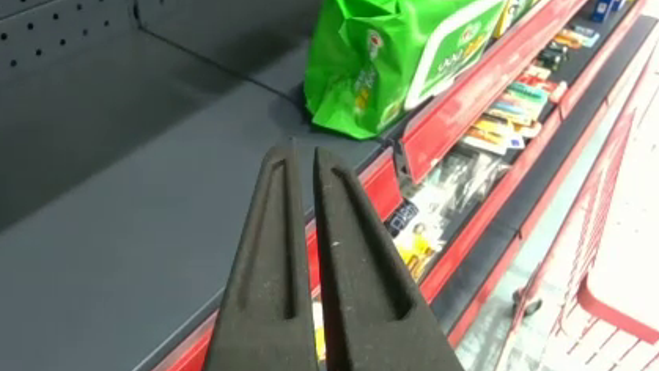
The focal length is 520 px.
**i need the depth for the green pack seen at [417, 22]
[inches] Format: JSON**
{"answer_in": 13.1}

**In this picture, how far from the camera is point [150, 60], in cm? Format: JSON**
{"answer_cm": 48.7}

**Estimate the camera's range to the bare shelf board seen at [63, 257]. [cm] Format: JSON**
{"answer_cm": 30.2}

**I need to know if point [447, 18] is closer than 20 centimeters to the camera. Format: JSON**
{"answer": false}

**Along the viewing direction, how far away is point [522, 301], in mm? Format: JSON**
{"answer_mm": 1255}

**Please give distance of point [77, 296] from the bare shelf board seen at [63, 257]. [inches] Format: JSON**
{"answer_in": 1.3}

